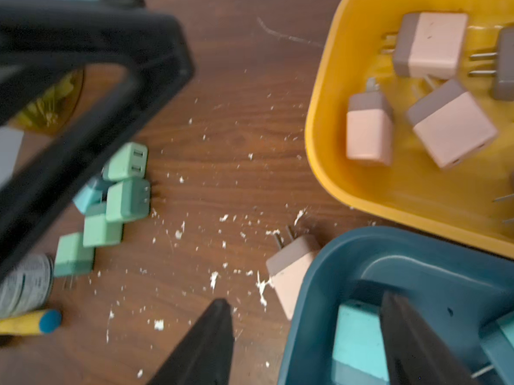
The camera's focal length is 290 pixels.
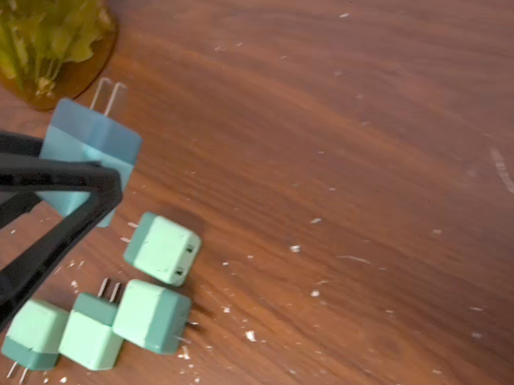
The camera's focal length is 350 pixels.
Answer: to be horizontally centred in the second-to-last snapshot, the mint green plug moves right.
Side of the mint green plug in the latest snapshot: left.
